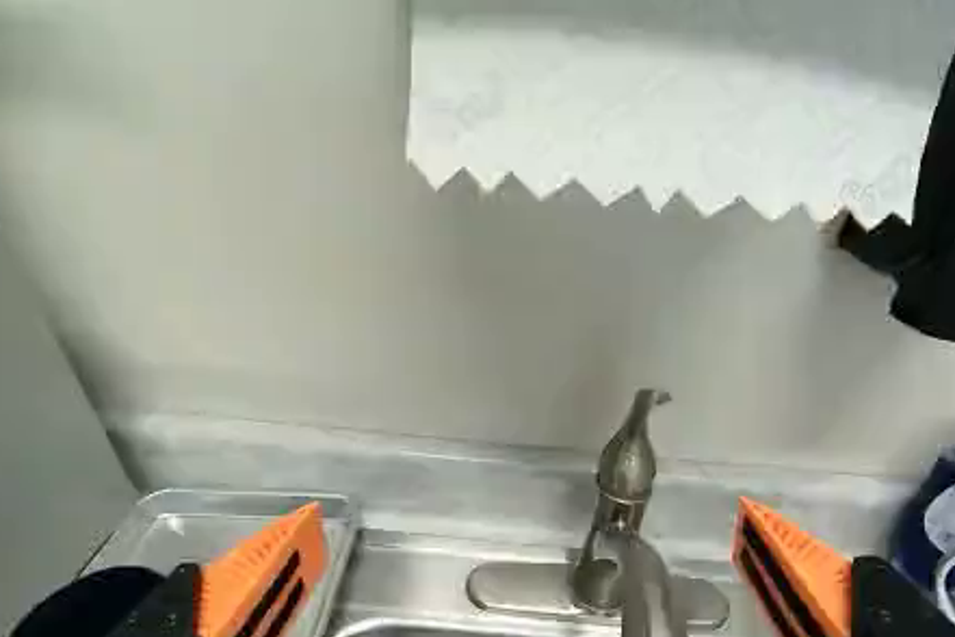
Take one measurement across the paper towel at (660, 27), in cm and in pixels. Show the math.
Actual size: about 19.1 cm
Edges: (413, 11), (953, 47)
Size in pixels = sqrt((953 - 413)^2 + (47 - 11)^2) = 541 px
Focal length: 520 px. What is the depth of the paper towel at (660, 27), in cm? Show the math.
Distance from the camera = focal length * actual size / size in pixels = 520 * 19.1 / 541 = 18.4 cm
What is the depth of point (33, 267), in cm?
46.1
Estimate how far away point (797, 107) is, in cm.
19.0
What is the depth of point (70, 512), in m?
0.45
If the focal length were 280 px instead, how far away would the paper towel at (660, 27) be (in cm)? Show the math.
Distance from the camera = focal length * actual size / size in pixels = 280 * 19.1 / 541 = 9.9 cm
